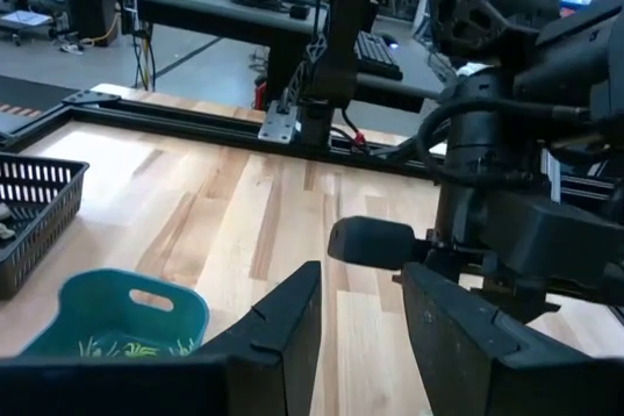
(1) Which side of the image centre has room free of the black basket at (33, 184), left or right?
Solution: right
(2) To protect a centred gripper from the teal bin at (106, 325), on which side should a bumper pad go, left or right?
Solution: left
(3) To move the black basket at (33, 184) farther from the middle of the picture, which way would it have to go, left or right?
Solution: left
